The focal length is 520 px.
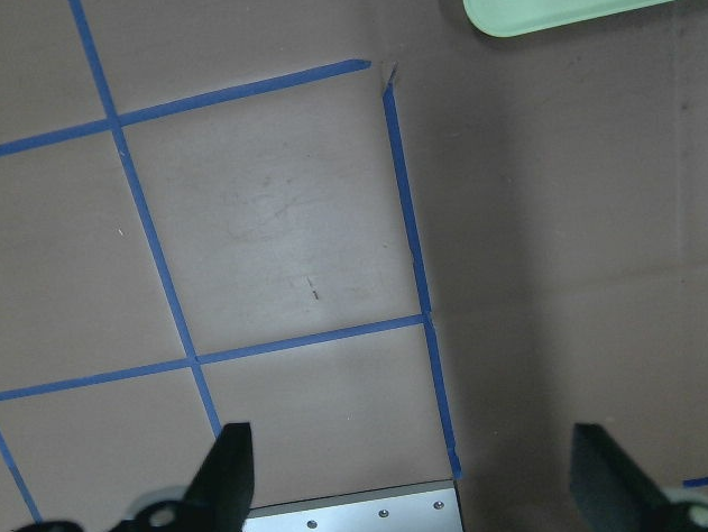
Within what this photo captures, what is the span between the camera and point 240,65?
0.443 m

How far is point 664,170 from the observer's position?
455 mm

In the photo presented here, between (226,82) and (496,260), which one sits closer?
(226,82)

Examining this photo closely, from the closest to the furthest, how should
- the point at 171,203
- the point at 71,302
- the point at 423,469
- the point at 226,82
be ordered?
the point at 226,82, the point at 171,203, the point at 71,302, the point at 423,469

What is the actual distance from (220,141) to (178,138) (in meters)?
0.037

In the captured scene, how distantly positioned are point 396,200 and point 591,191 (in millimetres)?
174

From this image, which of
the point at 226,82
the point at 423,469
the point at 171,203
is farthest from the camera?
the point at 423,469

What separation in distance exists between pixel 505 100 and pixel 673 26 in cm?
14.4

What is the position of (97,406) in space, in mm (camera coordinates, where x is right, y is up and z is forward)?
(-270, -148, 547)

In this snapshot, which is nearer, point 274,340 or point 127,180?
point 127,180

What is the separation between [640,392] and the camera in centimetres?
51.9

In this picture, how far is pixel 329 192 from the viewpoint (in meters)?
0.472

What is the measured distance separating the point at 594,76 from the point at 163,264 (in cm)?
41.9

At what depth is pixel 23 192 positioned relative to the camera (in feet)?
1.583

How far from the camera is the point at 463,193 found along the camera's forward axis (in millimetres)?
468

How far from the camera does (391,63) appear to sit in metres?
0.439

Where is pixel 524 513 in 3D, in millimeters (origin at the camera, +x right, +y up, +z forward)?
(187, -272, 568)

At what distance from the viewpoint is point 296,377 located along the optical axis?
1.735ft

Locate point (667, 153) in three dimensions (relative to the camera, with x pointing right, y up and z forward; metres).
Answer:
(0.273, 0.098, 0.451)

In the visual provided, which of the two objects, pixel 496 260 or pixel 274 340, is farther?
pixel 274 340

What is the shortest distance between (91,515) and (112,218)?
0.353m

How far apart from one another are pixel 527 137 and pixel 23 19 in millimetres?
441

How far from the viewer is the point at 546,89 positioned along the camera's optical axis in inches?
17.34
